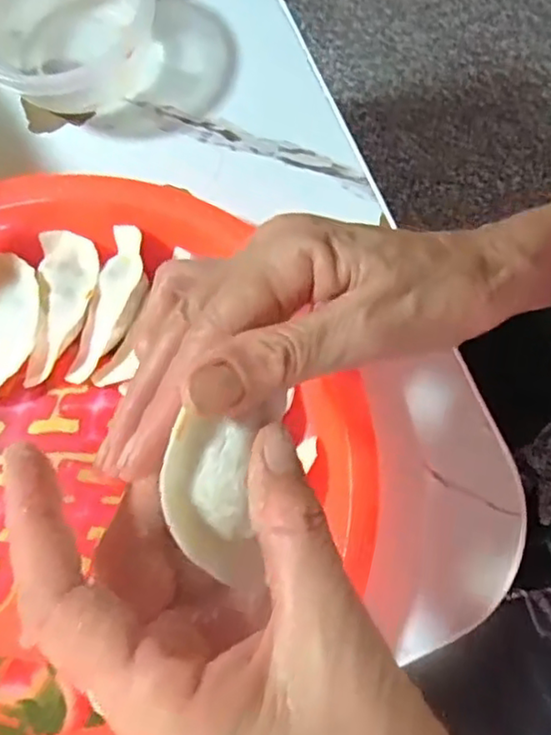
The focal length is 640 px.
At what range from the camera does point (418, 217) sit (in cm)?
104.3

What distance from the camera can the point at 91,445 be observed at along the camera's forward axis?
0.336 metres

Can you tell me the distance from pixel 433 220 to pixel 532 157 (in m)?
0.200

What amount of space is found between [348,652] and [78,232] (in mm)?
258

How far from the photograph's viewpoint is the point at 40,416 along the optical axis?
1.106 ft

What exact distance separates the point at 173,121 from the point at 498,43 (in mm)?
894

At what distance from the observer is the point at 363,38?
106.7 cm

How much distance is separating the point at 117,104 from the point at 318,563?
299 mm

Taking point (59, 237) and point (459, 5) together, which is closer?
point (59, 237)

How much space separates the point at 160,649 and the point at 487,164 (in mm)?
1017

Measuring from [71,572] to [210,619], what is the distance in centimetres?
4.6

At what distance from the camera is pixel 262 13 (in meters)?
0.374

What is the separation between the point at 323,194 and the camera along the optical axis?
359 millimetres

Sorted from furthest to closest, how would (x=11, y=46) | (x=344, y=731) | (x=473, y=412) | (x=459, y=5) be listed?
(x=459, y=5) → (x=11, y=46) → (x=473, y=412) → (x=344, y=731)

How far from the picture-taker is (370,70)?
3.502 feet

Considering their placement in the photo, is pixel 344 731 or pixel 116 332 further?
pixel 116 332

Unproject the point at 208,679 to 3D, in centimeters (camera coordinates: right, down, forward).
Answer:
(-1.5, 7.6, 17.7)

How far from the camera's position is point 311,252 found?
0.206m

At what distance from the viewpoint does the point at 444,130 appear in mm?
1041

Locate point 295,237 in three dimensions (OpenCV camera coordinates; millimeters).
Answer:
(7, -44, 210)

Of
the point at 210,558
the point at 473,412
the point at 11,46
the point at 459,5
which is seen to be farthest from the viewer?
the point at 459,5

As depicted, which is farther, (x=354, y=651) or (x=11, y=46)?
(x=11, y=46)

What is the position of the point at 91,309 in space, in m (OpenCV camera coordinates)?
(-0.089, -0.030, 0.328)
